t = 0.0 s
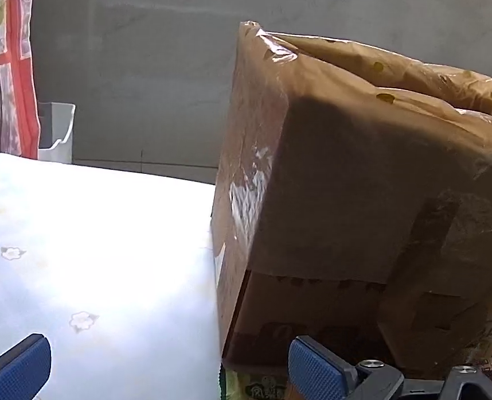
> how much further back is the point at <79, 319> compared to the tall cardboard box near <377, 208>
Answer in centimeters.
7.1 cm.
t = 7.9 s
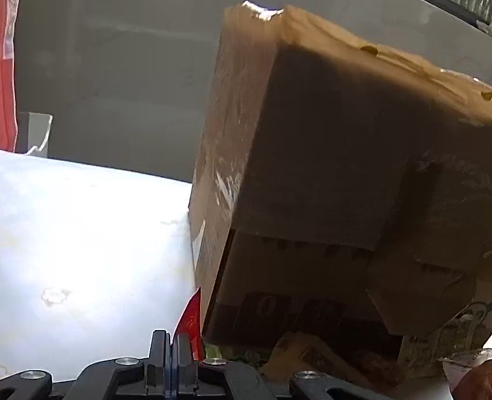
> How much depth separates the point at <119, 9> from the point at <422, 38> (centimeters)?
33.2 cm.
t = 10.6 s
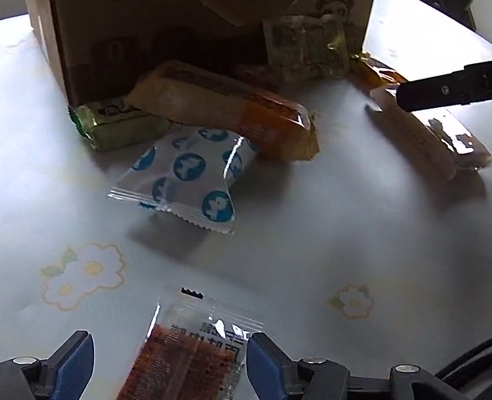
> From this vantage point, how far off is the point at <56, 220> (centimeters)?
22.2 cm.
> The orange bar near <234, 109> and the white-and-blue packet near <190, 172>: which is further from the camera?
The orange bar.
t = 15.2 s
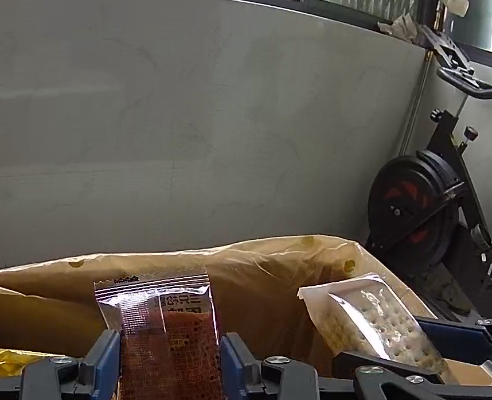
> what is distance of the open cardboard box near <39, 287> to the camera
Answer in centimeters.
24.5 cm.
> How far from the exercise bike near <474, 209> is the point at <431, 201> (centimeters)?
18.3 cm.
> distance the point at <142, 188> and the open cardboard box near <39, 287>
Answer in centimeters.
122.0 cm.
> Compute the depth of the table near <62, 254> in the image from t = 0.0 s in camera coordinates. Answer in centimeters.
38.1 cm.
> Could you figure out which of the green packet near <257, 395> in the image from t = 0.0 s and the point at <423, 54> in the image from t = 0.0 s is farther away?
The point at <423, 54> in the image from t = 0.0 s.
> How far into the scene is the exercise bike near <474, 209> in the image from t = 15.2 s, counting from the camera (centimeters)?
137.1 cm.
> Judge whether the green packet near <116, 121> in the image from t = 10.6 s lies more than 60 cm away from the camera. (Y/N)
N.
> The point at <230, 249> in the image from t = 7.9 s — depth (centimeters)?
26.8 cm.
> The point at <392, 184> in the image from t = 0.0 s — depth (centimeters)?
23.9 cm.
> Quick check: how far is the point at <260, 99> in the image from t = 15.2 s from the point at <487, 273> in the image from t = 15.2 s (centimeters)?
99.0 cm.
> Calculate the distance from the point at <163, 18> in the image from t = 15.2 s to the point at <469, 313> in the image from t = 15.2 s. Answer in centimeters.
153.3 cm.
